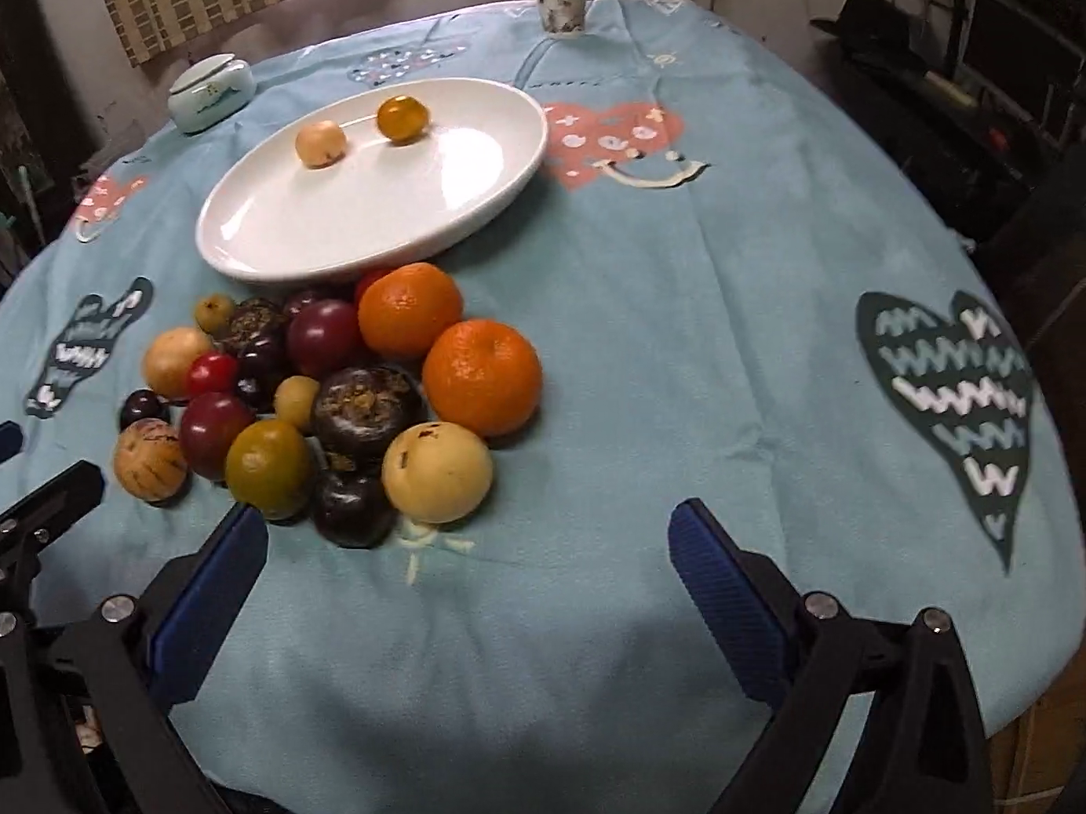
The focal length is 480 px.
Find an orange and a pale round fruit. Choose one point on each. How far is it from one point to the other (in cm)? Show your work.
Orange: at (483, 374), depth ≈ 17.4 cm
Pale round fruit: at (435, 470), depth ≈ 15.7 cm
Gap across the image ≈ 3.5 cm
Depth gap = 17.4 - 15.7 = 1.7 cm
Straight-line distance = sqrt(gap across the image^2 + depth gap^2) = sqrt(3.5^2 + 1.7^2) = 3.9 cm
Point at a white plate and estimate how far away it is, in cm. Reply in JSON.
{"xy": [274, 222], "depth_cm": 32.4}
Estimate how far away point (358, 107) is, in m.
0.378
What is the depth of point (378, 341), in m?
0.199
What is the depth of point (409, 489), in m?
0.160
